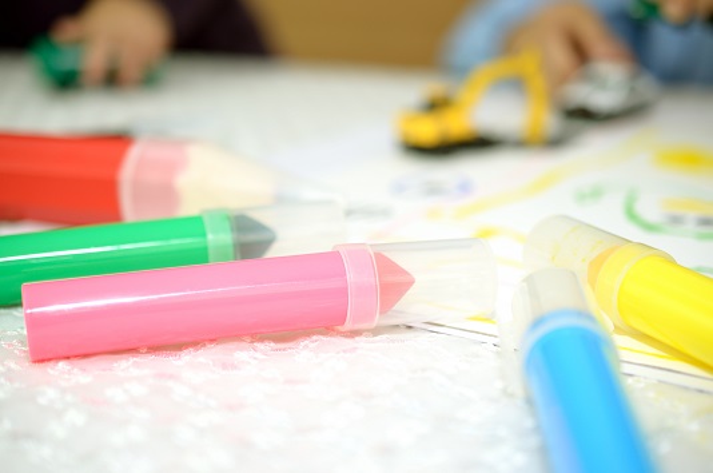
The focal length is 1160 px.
(1) distance from camera to the marker cap at (x=418, y=281)?
(a) 32.8 cm
(b) 19.7 cm
Solution: a
(2) In this image, is the pink marker at (x=259, y=295) over 40 cm away from the camera?
(a) Yes
(b) No
Solution: b
(3) Report the depth value at the spot at pixel (x=100, y=301).
(a) 19.1 cm
(b) 31.3 cm
Solution: b
(4) Estimate, in the real 3D scene, the distance from the pink marker at (x=259, y=295) to the marker cap at (x=418, y=281).
(a) 4.5 cm
(b) 2.7 cm
Solution: a
(5) Tell me the distance from the viewpoint to the spot at pixel (x=606, y=250).
(a) 8.5 cm
(b) 13.3 cm
(c) 32.8 cm
(d) 20.9 cm
Solution: c
(6) Give me the depth of the spot at pixel (x=453, y=334).
(a) 17.8 cm
(b) 113.0 cm
(c) 61.0 cm
(d) 33.0 cm
Solution: d
(7) Give me the direct distance from the spot at pixel (x=100, y=301) to the spot at pixel (x=453, y=334).
(a) 18.3 cm
(b) 33.9 cm
(c) 9.8 cm
(d) 63.1 cm
Solution: c
